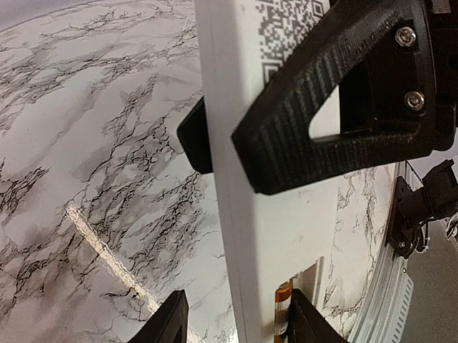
what is distance of the QR label near (x=288, y=21) to the camera
In centimetres, please. No need to be exact. Spell it out.
=> Five centimetres
how to center the jaws on the QR label near (x=288, y=21)? left or right, up or down, how much
In centimetres, please. No need to be exact. Spell it out.
=> Right one centimetre, up ten centimetres
